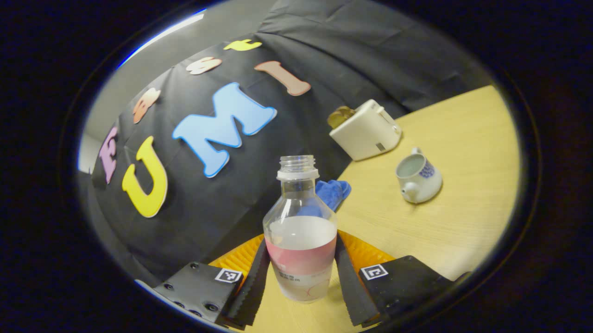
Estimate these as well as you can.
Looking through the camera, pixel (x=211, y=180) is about forty-eight centimetres away.
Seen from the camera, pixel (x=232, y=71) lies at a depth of fifty-three centimetres.
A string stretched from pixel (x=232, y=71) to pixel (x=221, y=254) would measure ninety-six centimetres.
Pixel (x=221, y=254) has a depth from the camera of forty-seven centimetres.
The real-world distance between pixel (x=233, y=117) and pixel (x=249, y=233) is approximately fifty-two centimetres.
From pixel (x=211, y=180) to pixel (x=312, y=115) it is fifty-one centimetres.
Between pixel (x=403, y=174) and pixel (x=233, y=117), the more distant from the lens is pixel (x=233, y=117).
